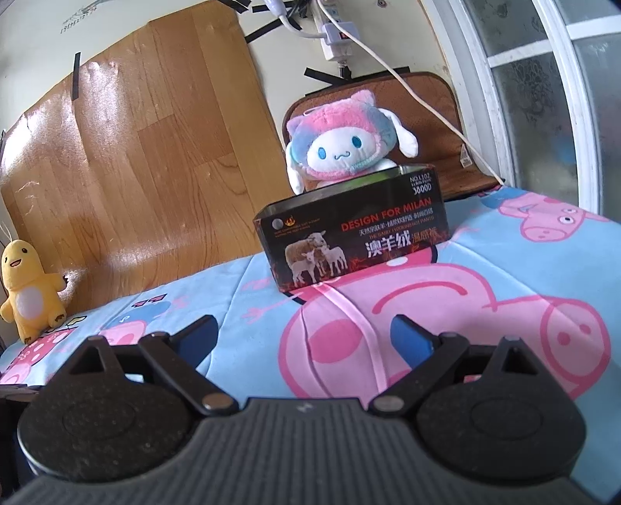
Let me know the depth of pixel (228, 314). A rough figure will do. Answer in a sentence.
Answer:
Pixel (228, 314) has a depth from the camera of 274 millimetres.
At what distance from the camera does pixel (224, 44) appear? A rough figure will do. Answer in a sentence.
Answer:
The depth of pixel (224, 44) is 425 millimetres.
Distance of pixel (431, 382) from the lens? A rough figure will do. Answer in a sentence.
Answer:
In camera coordinates, pixel (431, 382) has a depth of 62 millimetres.
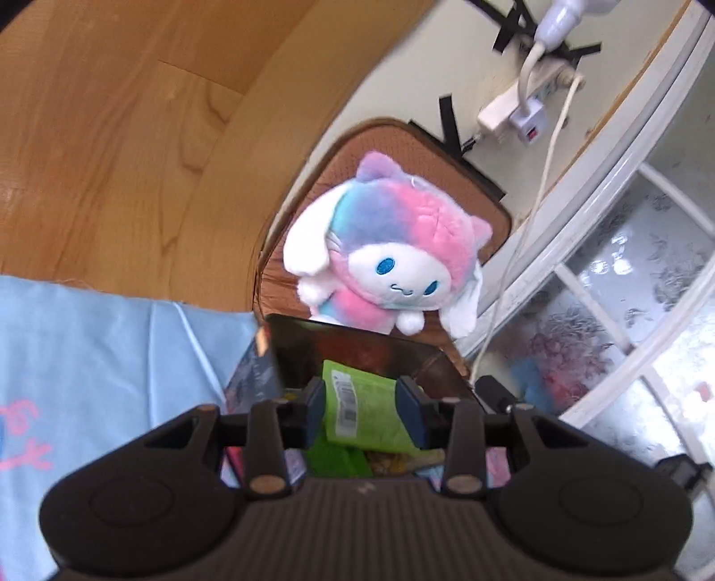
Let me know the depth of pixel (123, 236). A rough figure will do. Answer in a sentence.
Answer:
Pixel (123, 236) has a depth from the camera of 237 millimetres.
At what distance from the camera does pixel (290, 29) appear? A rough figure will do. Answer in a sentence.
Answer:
The depth of pixel (290, 29) is 190 millimetres.
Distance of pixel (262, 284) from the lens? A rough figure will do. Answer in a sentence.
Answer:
In camera coordinates, pixel (262, 284) has a depth of 352 millimetres.
